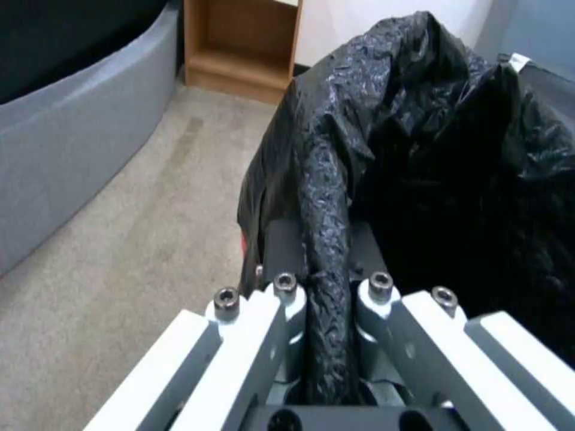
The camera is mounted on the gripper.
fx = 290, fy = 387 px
From where this photo was taken, how far away is point x=142, y=184 in inches?
=> 27.2 in.
How far from the camera would you say point x=43, y=209 is in inches?
=> 20.2 in.
At what distance from the camera does point x=218, y=267 appear in inches?
=> 22.7 in.
Please verify whether the lens is less than 30 in from point x=60, y=64.
=> Yes.
Please determine whether point x=314, y=53 is closer to the camera than point x=224, y=360.
=> No.
How far does the camera sit from point x=479, y=226 in inches?
=> 7.7 in.
